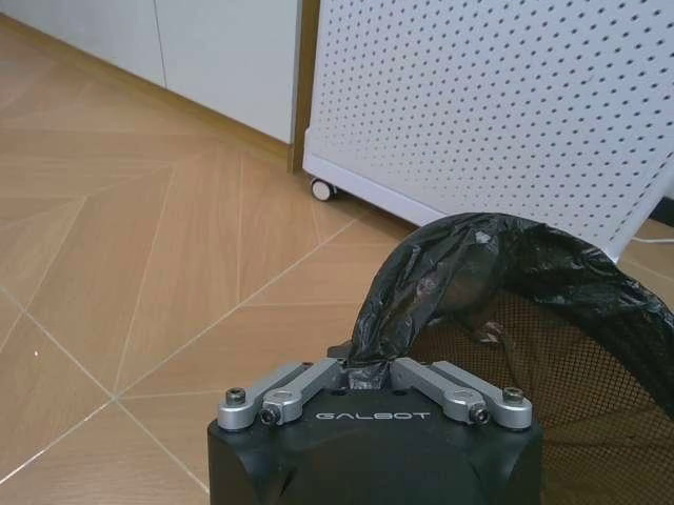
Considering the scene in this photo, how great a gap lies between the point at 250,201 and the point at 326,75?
27.6 cm

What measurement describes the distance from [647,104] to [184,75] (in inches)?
34.84

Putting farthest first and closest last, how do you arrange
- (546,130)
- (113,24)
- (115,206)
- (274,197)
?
(113,24), (274,197), (115,206), (546,130)

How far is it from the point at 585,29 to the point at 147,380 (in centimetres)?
64.9

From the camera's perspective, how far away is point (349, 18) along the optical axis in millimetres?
618

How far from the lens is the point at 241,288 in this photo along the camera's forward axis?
633 mm

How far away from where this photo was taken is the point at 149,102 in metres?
1.093

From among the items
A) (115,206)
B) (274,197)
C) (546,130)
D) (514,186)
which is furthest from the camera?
(274,197)

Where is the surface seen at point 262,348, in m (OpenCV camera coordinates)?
(-0.102, 0.119, 0.553)

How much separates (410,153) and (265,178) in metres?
0.348

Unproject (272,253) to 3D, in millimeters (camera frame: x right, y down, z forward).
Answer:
(-114, -11, 706)

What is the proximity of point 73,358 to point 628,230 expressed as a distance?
72.8cm

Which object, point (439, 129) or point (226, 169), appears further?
point (226, 169)

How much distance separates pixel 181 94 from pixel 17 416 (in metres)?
0.783

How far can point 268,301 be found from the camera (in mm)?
619

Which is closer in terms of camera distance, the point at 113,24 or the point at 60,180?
the point at 60,180

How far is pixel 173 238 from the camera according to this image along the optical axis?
0.699 meters

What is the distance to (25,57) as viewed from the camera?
1.220m

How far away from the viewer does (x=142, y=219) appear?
28.63 inches

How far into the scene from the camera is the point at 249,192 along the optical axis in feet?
2.744

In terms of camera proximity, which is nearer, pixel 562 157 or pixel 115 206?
pixel 562 157

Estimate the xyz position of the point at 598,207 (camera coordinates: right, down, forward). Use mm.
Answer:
(343, -69, 544)

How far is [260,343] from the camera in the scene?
1.837 ft
